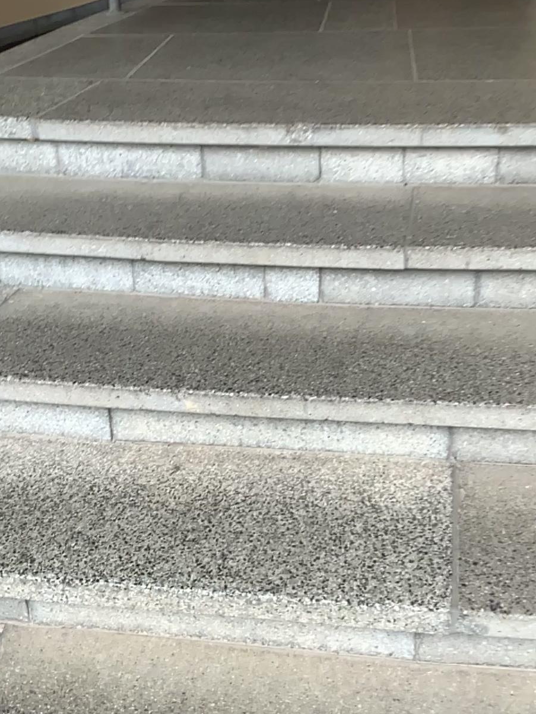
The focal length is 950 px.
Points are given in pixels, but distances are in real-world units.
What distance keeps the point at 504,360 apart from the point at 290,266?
46 centimetres

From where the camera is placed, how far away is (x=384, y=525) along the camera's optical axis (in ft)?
4.95

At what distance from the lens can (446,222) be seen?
180cm

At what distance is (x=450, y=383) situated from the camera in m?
1.61

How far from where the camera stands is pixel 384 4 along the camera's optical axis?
139 inches

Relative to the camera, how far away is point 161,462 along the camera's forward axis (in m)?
1.68

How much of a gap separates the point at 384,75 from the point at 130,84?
0.66 metres

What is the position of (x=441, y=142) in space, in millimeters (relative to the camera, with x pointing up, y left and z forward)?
(456, -369, 1981)

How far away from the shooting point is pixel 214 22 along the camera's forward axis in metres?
3.33

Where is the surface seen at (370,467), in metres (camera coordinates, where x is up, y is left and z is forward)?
(-0.19, -0.18, 1.63)

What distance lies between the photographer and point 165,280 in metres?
1.94

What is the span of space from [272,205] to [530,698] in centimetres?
104

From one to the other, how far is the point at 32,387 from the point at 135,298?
1.04ft

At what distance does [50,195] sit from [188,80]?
553mm

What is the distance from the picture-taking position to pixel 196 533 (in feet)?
4.97

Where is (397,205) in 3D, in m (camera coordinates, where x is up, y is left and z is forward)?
(0.30, -0.26, 1.87)

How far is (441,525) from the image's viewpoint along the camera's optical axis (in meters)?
1.50

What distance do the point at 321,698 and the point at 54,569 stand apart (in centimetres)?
45
